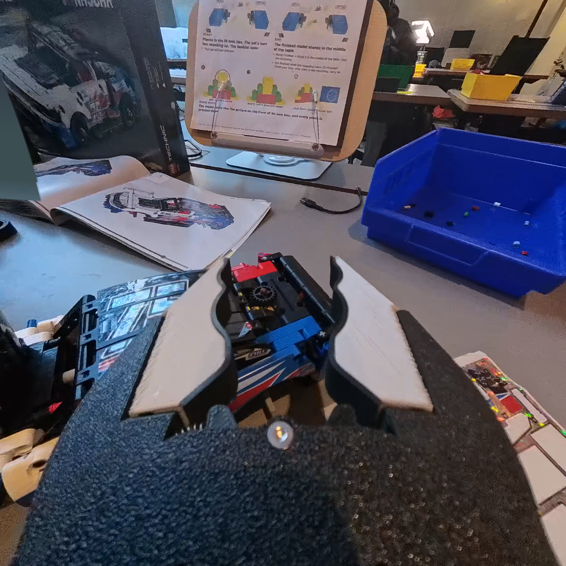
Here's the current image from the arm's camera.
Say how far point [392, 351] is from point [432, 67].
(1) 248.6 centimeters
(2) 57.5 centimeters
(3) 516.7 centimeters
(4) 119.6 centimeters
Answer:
3
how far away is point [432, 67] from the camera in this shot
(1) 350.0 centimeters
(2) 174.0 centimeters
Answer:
1
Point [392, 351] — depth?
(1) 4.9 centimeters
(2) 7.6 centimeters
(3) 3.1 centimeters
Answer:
2
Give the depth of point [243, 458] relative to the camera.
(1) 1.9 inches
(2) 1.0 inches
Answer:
1
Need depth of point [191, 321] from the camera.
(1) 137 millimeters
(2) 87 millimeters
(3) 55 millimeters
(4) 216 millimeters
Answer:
2
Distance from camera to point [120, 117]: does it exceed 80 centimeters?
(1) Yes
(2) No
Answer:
2
